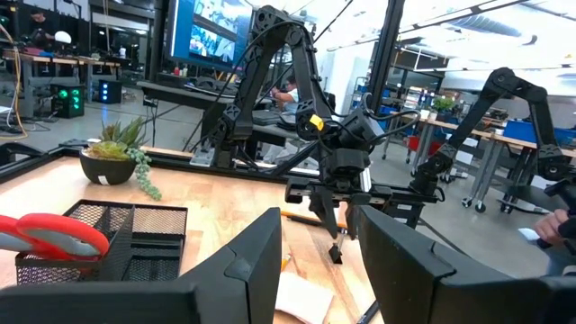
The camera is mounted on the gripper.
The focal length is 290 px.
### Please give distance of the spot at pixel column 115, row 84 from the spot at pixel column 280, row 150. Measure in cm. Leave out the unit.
408.5

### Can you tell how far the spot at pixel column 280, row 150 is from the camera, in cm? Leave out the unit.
127.2

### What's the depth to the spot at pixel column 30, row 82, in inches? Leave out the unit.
134.9

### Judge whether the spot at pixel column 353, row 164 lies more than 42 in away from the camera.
Nope

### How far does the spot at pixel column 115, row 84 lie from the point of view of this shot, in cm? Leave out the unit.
427.3

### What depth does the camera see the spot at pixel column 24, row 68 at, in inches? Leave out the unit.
132.4

